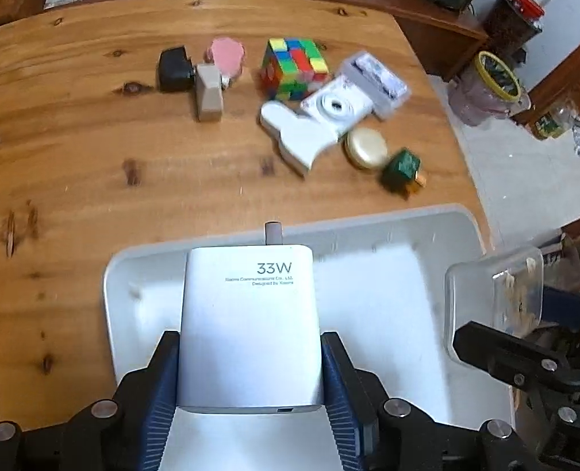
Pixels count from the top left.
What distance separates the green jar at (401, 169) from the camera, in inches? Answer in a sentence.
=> Looking through the camera, the green jar at (401, 169) is about 13.7 inches away.
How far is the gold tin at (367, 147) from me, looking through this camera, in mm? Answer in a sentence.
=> The gold tin at (367, 147) lies at roughly 368 millimetres from the camera.
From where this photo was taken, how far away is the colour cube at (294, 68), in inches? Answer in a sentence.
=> The colour cube at (294, 68) sits 13.1 inches from the camera.
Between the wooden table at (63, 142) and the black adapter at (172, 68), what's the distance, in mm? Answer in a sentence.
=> Measured point to point, the wooden table at (63, 142) and the black adapter at (172, 68) are 139 millimetres apart.
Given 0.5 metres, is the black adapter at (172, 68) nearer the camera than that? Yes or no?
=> yes
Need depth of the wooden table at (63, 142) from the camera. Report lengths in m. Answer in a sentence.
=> Relative to the camera, the wooden table at (63, 142) sits at a depth of 0.296 metres.
